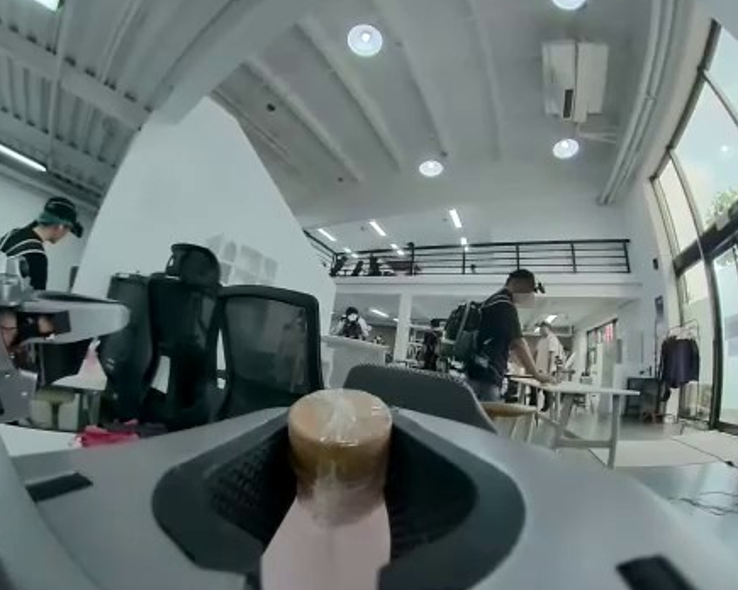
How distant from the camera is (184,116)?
1.442 m

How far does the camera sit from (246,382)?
88.8 cm

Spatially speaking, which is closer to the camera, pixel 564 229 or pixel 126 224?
pixel 126 224

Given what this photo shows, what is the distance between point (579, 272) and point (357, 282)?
5.092 m

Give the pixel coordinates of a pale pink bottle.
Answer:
(324, 534)

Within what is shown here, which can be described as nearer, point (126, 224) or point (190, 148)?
point (126, 224)

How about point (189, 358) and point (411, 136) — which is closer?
point (189, 358)

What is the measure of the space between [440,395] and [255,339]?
0.618m

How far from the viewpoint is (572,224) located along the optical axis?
15.559 feet

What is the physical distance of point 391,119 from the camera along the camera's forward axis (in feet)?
16.492

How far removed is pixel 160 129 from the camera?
1.486 m

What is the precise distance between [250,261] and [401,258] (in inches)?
173.24

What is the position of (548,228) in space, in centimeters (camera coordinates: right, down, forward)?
(401.7, -142.1, 500.3)

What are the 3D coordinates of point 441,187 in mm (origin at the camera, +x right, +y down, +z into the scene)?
(1872, -2685, 6040)

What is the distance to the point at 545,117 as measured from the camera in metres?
4.012

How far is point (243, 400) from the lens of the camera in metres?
0.869

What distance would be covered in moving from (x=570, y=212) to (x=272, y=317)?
6.513 m

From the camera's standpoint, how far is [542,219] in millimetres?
5068
